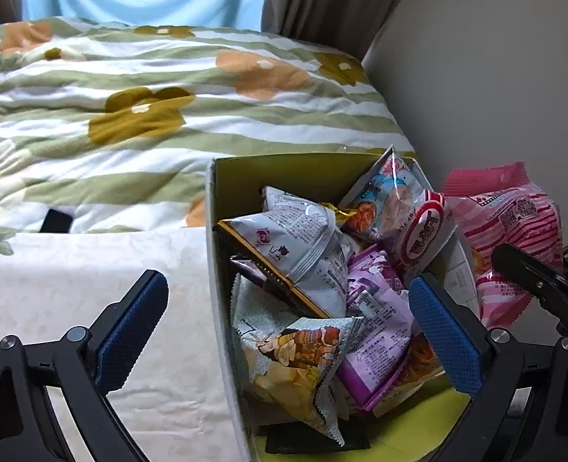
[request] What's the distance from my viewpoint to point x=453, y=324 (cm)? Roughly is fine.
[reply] Around 8 centimeters.
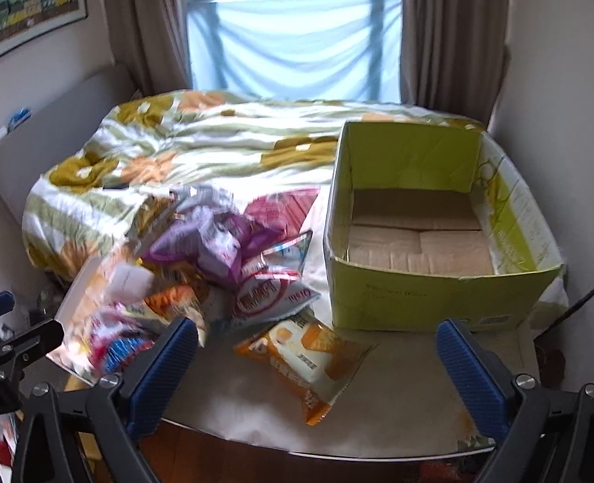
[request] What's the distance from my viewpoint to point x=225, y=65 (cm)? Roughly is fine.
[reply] Around 139 centimeters.
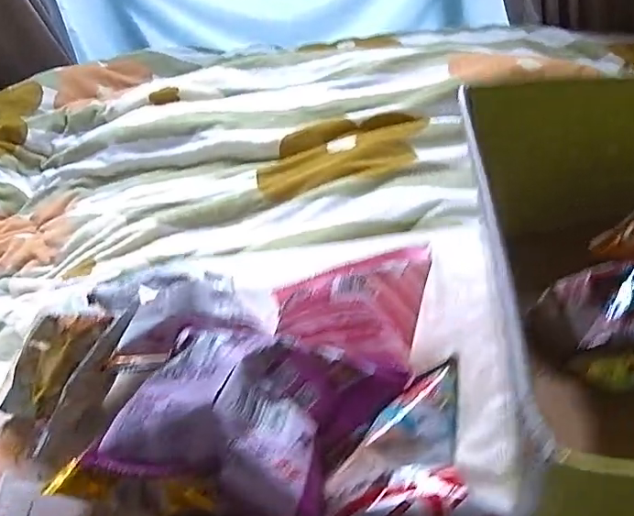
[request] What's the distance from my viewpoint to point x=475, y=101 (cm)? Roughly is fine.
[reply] Around 38 centimeters.
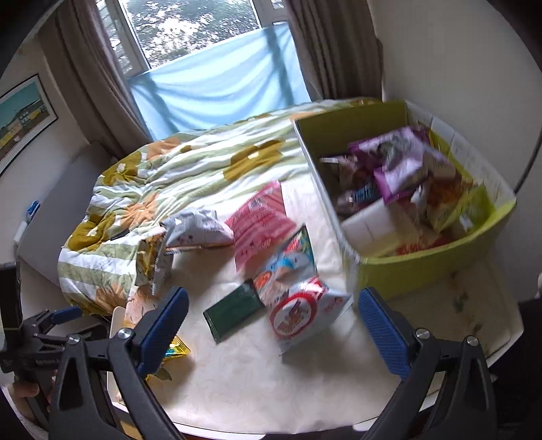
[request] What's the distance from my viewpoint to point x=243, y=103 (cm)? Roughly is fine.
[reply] Around 127 centimeters.
